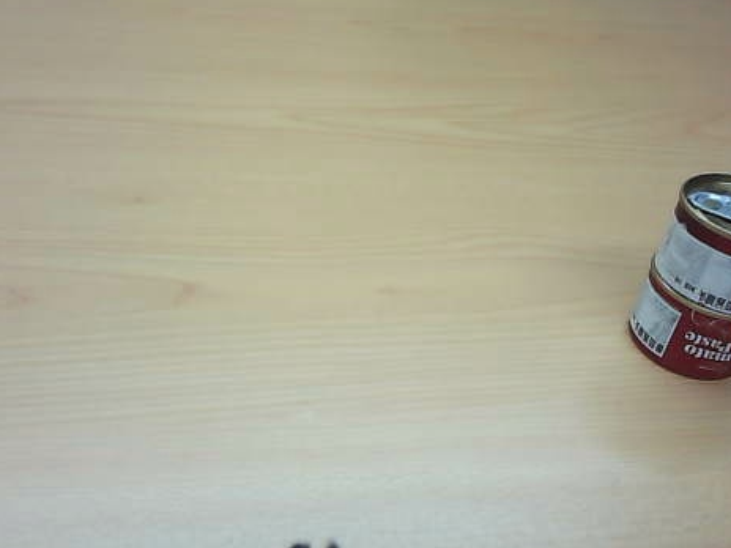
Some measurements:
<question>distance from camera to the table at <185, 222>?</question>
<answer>About 37.5 cm</answer>
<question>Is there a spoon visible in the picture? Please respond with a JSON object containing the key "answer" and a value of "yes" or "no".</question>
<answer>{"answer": "no"}</answer>
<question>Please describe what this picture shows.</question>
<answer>The picture shows a light wooden surface with two small red and white cans stacked at the right edge, and small dark tips visible at the bottom edge.</answer>
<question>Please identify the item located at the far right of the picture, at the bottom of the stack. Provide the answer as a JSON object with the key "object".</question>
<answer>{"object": "can of tomato paste"}</answer>
